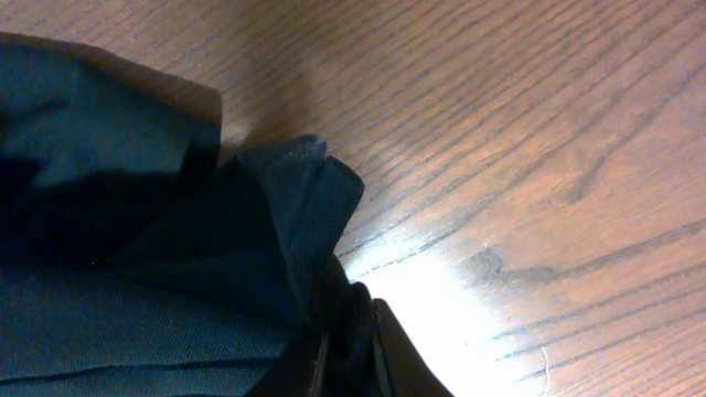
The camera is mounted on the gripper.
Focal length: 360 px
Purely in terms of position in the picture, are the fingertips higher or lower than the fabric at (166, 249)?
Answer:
lower
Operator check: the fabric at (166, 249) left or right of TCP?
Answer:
left
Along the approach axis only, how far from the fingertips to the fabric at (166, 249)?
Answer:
5.4 cm
